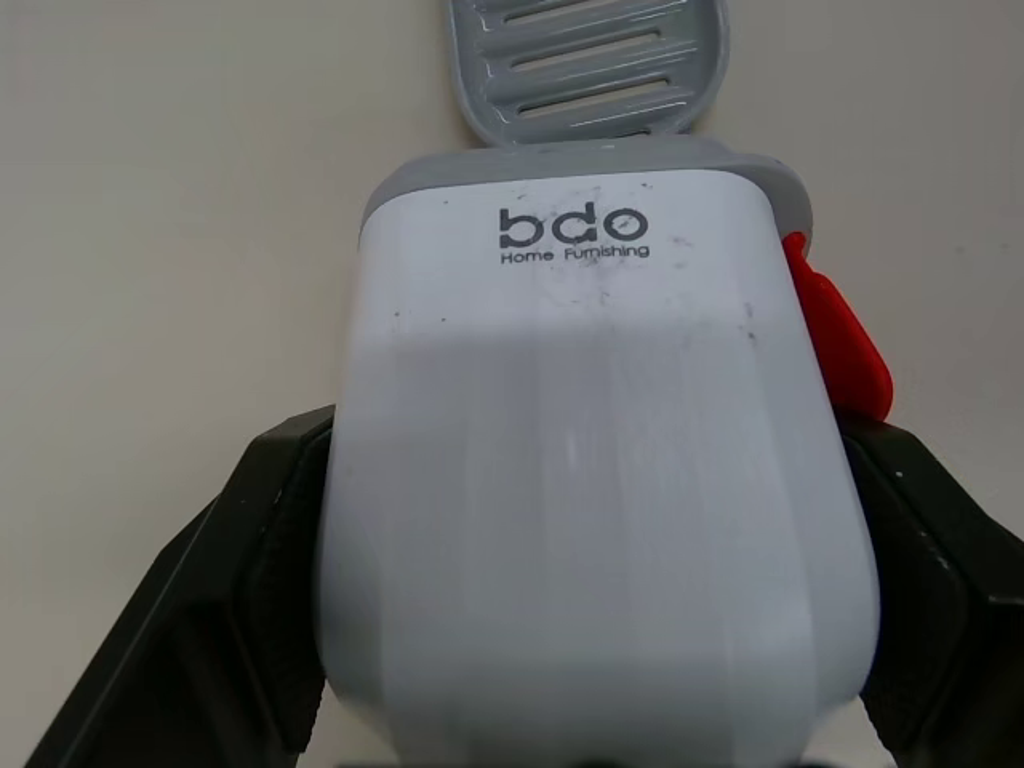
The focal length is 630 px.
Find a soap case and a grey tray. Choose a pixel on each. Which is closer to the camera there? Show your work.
Soap case: pixel (594, 480), depth ~ 6.4 cm
Grey tray: pixel (591, 64), depth ~ 12.8 cm
Compare the depths: 6.4 < 12.8
Answer: soap case
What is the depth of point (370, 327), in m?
0.077
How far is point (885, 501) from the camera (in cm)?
6.8
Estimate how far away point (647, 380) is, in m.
0.068
